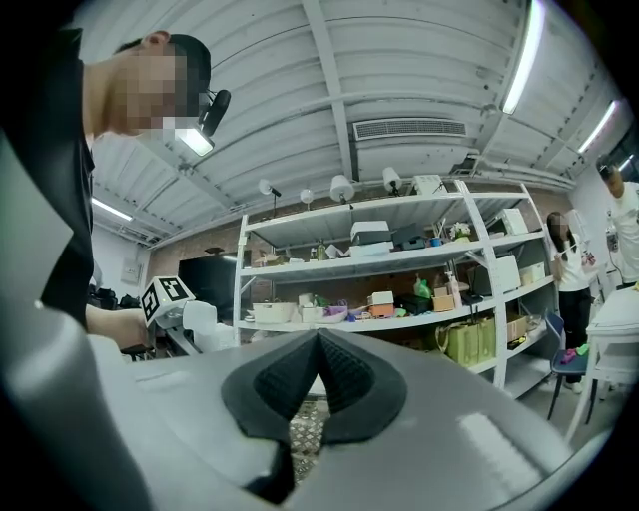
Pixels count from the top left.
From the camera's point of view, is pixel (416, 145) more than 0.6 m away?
yes
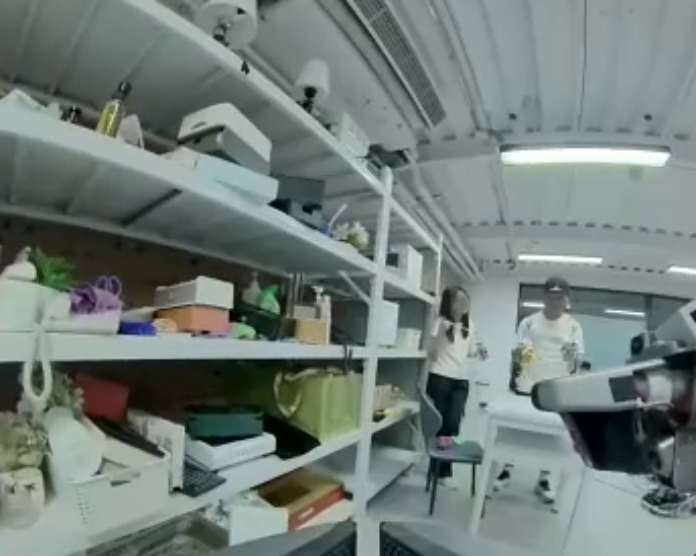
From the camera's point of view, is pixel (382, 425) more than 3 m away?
no
